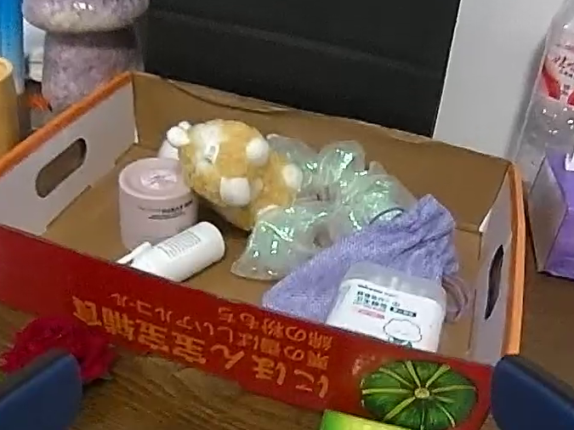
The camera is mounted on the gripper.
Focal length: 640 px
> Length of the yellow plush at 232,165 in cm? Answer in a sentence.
I'd put the yellow plush at 232,165 at 8.5 centimeters.
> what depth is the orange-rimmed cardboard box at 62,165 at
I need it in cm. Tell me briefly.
Close to 45.7 centimeters.
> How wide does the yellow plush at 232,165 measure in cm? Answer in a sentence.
It measures about 5.5 centimeters.
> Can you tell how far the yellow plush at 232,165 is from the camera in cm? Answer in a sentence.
That's 39.0 centimeters.
